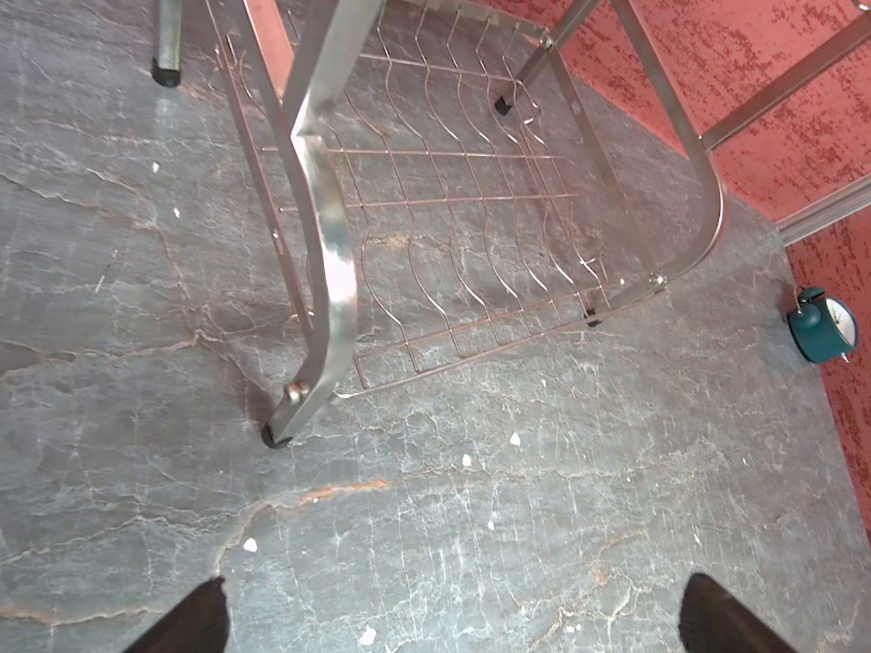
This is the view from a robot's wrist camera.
<question>What's the forward offset of the dish rack at (333, 267) from the fingertips along the tool axis?
a. 0.082 m b. 0.044 m c. 0.154 m</question>
<answer>a</answer>
<question>What's the lateral misalignment of the dish rack at (333, 267) relative to the jaws?
a. 0.037 m to the left b. 0.037 m to the right</question>
<answer>a</answer>
<question>What is the up/down distance the TCP must travel in the tool frame to align with the dish rack at (333, 267)?
a. 0.041 m down b. 0.041 m up</question>
<answer>b</answer>
